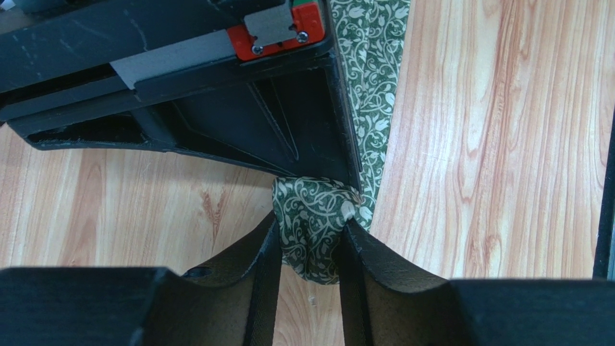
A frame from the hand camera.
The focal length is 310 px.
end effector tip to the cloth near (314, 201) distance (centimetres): 2
